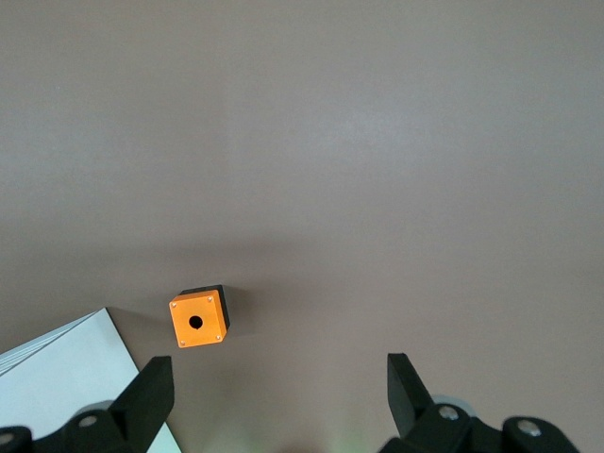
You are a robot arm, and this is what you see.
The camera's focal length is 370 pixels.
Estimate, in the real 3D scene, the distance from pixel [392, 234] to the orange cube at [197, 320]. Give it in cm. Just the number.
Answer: 34.7
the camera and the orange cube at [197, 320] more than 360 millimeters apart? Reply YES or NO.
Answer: YES.
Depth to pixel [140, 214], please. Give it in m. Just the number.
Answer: 0.615
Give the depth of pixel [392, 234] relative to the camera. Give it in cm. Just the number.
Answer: 61.3
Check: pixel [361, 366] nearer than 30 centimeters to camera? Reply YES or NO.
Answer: NO.
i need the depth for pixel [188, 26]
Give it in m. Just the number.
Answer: 0.572
